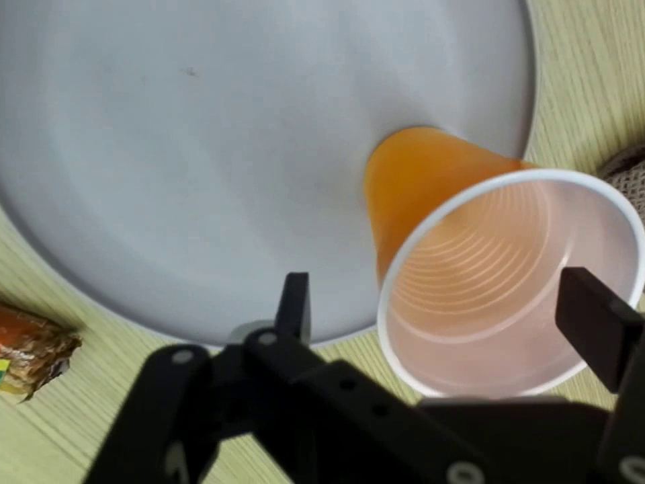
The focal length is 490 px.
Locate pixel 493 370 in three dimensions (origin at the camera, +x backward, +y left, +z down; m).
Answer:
(-0.184, -0.065, 0.049)

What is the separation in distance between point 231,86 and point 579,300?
0.580 ft

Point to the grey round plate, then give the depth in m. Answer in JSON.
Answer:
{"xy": [178, 168], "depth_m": 0.253}

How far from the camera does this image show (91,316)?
0.294m

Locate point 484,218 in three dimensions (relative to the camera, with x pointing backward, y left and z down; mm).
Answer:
(-225, -75, -11)

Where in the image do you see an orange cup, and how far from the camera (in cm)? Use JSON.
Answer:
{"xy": [420, 182], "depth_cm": 17.3}

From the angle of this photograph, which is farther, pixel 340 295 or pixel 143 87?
pixel 340 295

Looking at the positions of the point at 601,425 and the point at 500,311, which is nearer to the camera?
the point at 601,425

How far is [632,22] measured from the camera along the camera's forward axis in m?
0.237

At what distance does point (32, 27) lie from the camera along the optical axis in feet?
0.712

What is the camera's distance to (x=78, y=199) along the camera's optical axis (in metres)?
0.253

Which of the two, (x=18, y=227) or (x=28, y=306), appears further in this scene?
(x=28, y=306)

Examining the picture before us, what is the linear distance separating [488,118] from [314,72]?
93mm

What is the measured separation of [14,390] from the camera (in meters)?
0.281

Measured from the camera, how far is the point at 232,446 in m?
0.357

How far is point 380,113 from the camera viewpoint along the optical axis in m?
0.249

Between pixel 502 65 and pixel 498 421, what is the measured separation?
19.9 cm

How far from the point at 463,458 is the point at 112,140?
22.5 cm

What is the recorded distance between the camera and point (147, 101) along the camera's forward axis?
236 millimetres
